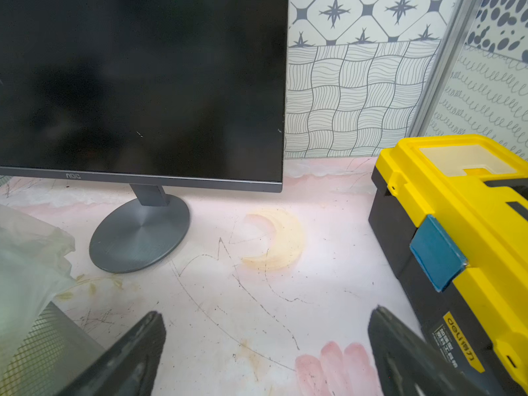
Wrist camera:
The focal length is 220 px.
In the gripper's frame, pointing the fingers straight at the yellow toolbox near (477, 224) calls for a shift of 217 mm right and 40 mm down.
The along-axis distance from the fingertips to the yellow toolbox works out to 129 mm.
